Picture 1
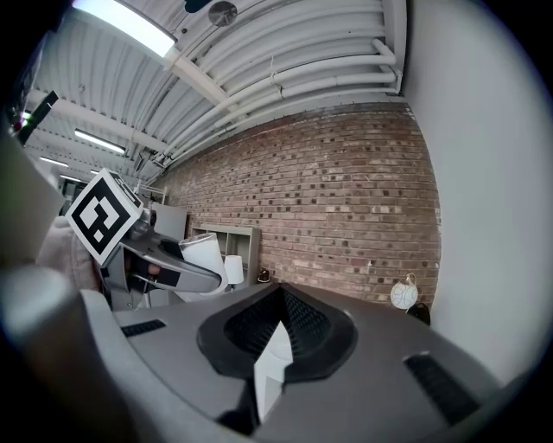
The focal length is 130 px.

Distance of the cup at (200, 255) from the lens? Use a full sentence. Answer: The estimated depth of the cup at (200, 255) from the camera is 0.145 metres.
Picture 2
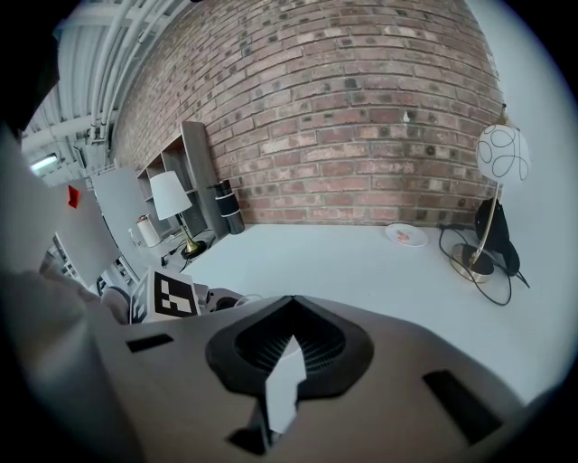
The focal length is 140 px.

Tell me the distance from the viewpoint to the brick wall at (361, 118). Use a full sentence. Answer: The estimated depth of the brick wall at (361, 118) from the camera is 0.340 metres.
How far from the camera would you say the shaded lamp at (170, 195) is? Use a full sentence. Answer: As far as I can tell, the shaded lamp at (170, 195) is 0.417 metres from the camera.
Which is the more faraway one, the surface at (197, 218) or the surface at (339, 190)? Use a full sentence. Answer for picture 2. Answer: Ranking the surface at (197, 218) and the surface at (339, 190) by depth, the farther comes out as the surface at (197, 218).
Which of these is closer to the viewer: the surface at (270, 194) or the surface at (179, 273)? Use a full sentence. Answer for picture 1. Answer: Comparing the surface at (270, 194) and the surface at (179, 273), the smaller distance from the camera belongs to the surface at (179, 273).
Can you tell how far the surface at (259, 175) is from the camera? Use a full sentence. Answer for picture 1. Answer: Relative to the camera, the surface at (259, 175) sits at a depth of 1.190 metres.
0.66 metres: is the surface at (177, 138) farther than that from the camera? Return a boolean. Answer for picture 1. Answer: true
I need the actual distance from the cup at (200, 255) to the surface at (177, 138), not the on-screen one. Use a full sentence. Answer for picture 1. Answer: In the real scene, the cup at (200, 255) and the surface at (177, 138) are separated by 2.276 metres, point to point.
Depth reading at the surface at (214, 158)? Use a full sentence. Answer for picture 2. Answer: The photo places the surface at (214, 158) at a depth of 0.591 metres.
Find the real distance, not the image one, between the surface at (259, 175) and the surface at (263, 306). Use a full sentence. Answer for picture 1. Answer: The 3D distance between the surface at (259, 175) and the surface at (263, 306) comes to 1.227 metres.
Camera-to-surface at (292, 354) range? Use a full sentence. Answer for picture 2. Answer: Measured from the camera, the surface at (292, 354) is 0.187 metres away.
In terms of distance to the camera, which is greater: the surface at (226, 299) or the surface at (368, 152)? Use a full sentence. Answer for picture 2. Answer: From the camera's viewpoint, the farther of the surface at (226, 299) and the surface at (368, 152) is the surface at (368, 152).
